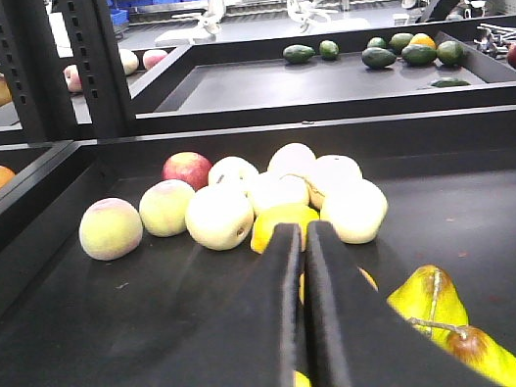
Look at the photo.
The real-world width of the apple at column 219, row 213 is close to eight centimetres.
